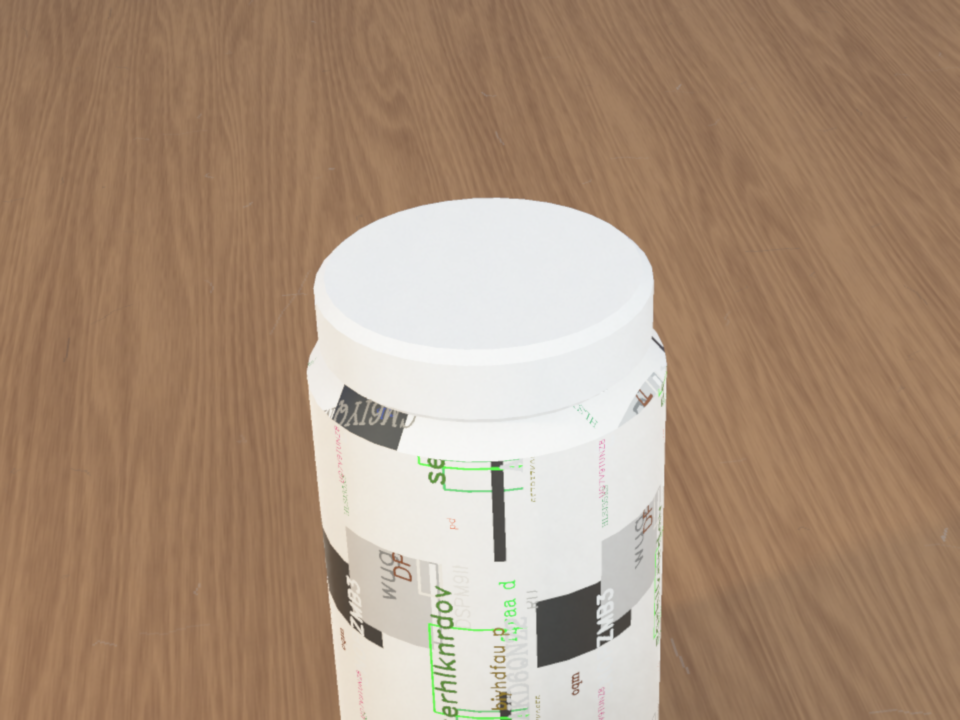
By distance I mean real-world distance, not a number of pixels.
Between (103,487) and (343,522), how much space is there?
180mm

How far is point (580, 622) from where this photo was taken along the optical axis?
0.340 metres

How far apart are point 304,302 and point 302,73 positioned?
20.0 cm

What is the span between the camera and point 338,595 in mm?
356

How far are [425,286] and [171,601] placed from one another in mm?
163

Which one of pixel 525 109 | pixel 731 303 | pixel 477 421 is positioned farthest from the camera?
pixel 525 109

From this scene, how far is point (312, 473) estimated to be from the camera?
505mm

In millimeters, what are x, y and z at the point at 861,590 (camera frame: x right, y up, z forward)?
(96, -58, 452)

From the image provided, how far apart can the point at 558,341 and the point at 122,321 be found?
300 millimetres

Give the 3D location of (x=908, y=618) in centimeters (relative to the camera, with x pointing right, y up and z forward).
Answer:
(10.5, -6.4, 44.2)

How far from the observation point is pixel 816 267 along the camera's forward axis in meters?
0.598

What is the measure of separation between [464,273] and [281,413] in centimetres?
20.9

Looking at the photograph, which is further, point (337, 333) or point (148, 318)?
point (148, 318)

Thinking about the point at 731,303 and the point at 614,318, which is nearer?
the point at 614,318

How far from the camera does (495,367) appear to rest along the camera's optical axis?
30.9 cm

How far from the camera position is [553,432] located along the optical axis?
0.319 metres

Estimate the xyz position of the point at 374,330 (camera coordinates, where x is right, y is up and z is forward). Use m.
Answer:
(-0.019, 0.005, 0.317)

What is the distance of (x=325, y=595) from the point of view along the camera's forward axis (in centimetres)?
45.8

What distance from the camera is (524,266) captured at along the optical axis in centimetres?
33.5

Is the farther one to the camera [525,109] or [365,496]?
[525,109]

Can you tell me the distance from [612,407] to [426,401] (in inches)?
1.37

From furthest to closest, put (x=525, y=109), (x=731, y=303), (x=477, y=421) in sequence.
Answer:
(x=525, y=109) → (x=731, y=303) → (x=477, y=421)

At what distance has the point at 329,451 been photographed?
1.101ft
